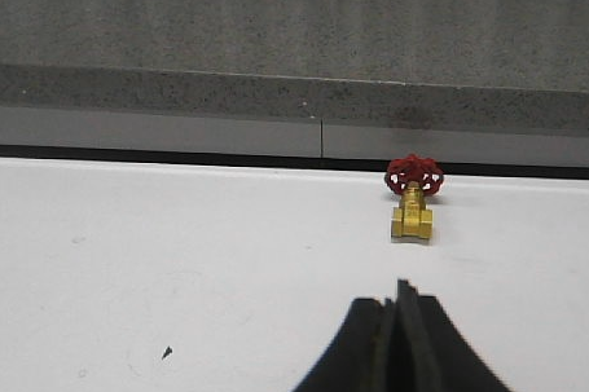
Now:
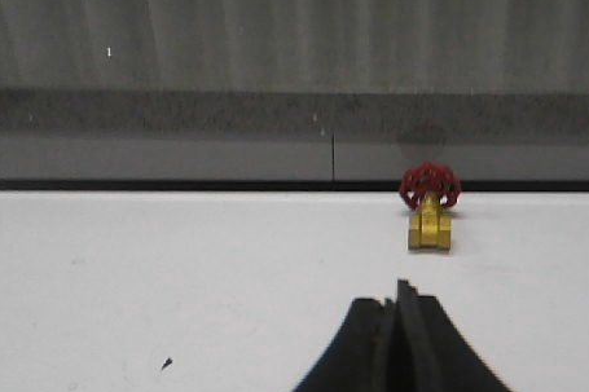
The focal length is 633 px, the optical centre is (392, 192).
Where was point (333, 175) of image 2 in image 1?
[321, 153]
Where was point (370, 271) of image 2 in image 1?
[356, 260]
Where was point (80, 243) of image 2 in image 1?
[80, 222]
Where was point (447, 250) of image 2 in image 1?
[427, 240]
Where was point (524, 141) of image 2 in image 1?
[507, 131]
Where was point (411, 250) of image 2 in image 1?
[393, 238]
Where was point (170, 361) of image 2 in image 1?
[169, 350]
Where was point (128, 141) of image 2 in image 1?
[122, 116]
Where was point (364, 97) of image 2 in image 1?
[353, 85]
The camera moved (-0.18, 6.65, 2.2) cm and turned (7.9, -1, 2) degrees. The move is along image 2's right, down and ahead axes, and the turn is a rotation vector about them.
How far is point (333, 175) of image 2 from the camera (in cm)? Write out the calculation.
Match in image 1: (321, 153)
Lens distortion: small
With the camera's turn undone = (321, 153) rotated by (-7.9, 1, -2) degrees = (332, 243)
Parallax in y = 243 - 175 = 68 px
Pixels from centre = 243 - 192 = 51 px
Depth = (focal length * move down - pixels from centre * move ahead) / parallax = (633 * 6.65 - 51 * 2.2) / 68 = (4209.45 - 112.2) / 68 = 4097.25 / 68 = 60.3 cm
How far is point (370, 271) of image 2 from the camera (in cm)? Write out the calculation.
Match in image 1: (356, 260)
Lens distortion: small
With the camera's turn undone = (356, 260) rotated by (-7.9, 1, -2) degrees = (370, 351)
Parallax in y = 351 - 271 = 80 px
Pixels from centre = 351 - 192 = 159 px
Depth = (focal length * move down - pixels from centre * move ahead) / parallax = (633 * 6.65 - 159 * 2.2) / 80 = (4209.45 - 349.8) / 80 = 3859.65 / 80 = 48.2 cm
